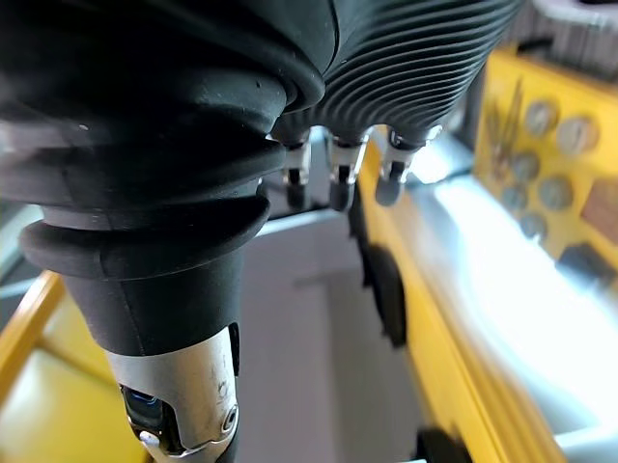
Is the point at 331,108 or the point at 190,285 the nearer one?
the point at 190,285

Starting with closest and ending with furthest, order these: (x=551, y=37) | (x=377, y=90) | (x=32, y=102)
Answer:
(x=32, y=102)
(x=377, y=90)
(x=551, y=37)

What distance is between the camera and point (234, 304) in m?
0.090

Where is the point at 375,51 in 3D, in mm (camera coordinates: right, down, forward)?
(21, -55, 84)

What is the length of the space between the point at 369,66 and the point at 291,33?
41 millimetres

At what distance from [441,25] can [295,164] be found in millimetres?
87

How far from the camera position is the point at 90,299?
2.68 inches

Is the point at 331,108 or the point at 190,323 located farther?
the point at 331,108

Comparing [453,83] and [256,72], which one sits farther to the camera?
[453,83]

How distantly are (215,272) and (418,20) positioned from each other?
0.277ft

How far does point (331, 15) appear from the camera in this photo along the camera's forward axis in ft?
0.208

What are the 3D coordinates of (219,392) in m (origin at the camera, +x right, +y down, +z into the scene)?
(-0.026, 0.047, 0.092)

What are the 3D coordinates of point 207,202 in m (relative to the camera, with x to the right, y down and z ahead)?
(-0.021, -0.009, 0.065)

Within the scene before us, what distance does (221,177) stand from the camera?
61 mm

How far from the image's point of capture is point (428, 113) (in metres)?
0.120

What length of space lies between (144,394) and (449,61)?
136 millimetres

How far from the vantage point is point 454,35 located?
3.17 inches

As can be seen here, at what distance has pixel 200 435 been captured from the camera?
0.087m

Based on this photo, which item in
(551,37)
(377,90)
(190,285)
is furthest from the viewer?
(551,37)

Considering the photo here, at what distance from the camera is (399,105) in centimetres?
11.4

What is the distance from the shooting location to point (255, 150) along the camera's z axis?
0.216 feet
